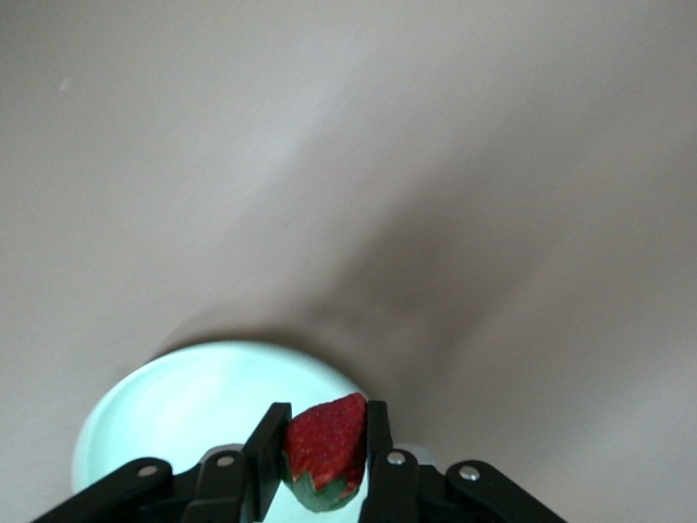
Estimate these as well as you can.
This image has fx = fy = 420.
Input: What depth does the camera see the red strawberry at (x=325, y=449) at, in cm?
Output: ~13 cm.
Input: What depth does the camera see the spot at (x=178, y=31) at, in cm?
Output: ~23 cm.
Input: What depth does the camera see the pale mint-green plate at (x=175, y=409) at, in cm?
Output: ~28 cm.
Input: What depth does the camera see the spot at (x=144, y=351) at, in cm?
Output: ~27 cm.
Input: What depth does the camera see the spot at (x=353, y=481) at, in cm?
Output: ~13 cm.
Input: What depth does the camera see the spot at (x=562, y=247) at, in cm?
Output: ~26 cm.
